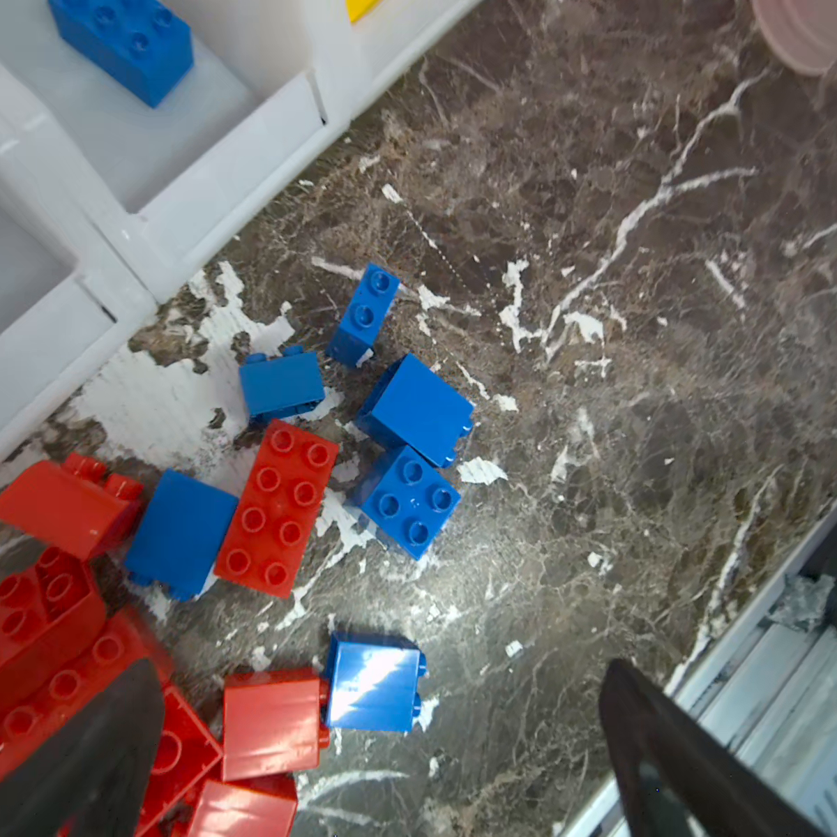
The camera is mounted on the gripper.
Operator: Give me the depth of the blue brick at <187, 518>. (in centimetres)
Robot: Approx. 18.6 centimetres
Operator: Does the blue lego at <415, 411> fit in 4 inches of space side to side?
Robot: Yes
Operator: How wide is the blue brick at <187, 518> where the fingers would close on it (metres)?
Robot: Approx. 0.031 metres
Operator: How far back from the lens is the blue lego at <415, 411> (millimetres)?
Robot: Approx. 202 millimetres
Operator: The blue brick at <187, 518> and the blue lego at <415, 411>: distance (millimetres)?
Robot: Approx. 101 millimetres
